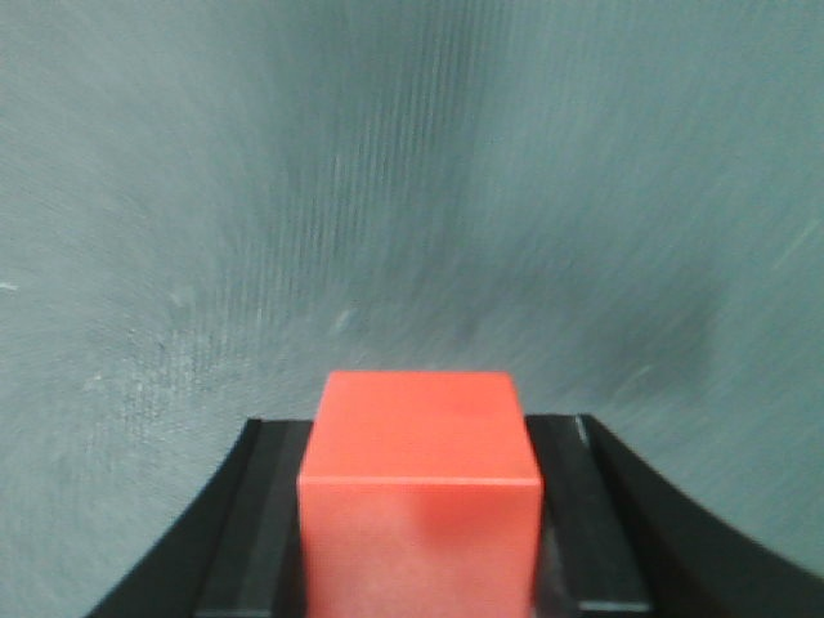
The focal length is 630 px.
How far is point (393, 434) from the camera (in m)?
0.099
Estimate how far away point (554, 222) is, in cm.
15.6
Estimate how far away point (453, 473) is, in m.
0.090
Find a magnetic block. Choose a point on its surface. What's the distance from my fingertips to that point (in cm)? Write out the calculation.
Where the fingertips would meet: at (411, 445), depth ≈ 12.0 cm
Magnetic block: at (421, 486), depth ≈ 8.8 cm
Forward = object depth - fingertip depth = 8.8 - 12.0 = -3.2 cm
Right of the fingertips ≈ 0.1 cm
Down from the fingertips ≈ -0.2 cm
Distance = sqrt(forward^2 + right^2 + down^2) = sqrt((-3.2)^2 + 0.1^2 + (-0.2)^2) = 3.2 cm
